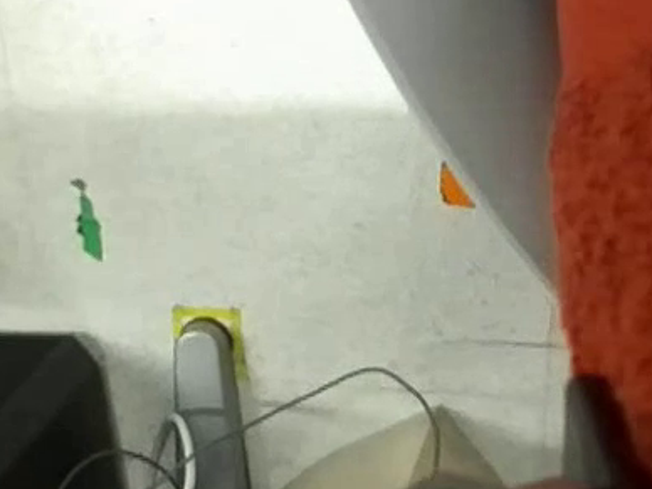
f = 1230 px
Between the surface at (194, 330) and the surface at (268, 378), how far is it?
Options: 0.2 metres | 0.3 metres | 0.1 metres
0.1 metres
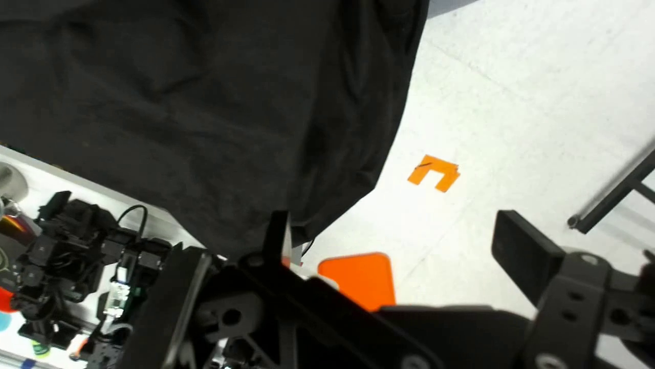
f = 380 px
Between the surface at (571, 109) and the surface at (487, 20), how far is it?
Options: 0.4 metres | 0.7 metres
0.4 metres
